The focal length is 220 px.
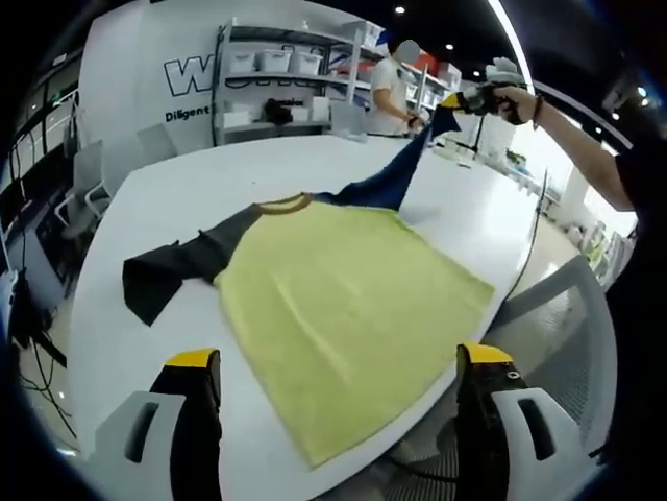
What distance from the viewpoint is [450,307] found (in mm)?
286

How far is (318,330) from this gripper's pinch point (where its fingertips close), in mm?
125

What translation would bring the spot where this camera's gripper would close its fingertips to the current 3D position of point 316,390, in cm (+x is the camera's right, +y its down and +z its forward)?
(-1.9, 8.6, 6.0)

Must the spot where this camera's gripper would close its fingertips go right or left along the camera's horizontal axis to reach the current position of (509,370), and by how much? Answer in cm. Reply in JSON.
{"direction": "right", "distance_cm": 8.2}

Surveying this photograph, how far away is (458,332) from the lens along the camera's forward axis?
253 millimetres

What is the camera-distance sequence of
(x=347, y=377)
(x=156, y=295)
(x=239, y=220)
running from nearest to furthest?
(x=347, y=377) < (x=156, y=295) < (x=239, y=220)

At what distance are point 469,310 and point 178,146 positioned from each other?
110.12 inches

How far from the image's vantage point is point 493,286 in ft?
1.081

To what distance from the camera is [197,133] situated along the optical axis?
1.874m

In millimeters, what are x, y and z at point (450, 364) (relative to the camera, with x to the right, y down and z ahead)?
(135, 137, 216)

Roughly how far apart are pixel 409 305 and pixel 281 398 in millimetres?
199

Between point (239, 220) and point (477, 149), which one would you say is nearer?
point (239, 220)

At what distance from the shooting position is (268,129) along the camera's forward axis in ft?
7.532

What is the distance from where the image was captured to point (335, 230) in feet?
1.321

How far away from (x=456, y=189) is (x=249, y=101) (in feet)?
8.344

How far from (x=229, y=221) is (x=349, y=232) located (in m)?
0.229

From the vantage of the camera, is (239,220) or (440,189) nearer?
(239,220)

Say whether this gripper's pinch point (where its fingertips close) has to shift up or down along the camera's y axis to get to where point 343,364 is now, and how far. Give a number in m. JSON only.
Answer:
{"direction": "down", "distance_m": 0.069}

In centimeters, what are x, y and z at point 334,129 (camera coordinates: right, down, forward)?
(-4.9, -130.5, 215.8)

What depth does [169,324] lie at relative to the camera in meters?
0.206

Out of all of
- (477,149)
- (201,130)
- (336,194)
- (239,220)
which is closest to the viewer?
(239,220)

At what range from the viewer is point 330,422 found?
0.159 m

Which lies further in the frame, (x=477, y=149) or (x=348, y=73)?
(x=348, y=73)

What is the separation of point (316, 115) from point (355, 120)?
466mm

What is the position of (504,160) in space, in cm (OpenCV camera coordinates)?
(270.8, -146.4, 262.6)

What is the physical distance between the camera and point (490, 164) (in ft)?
8.370

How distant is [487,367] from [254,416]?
7.69 inches
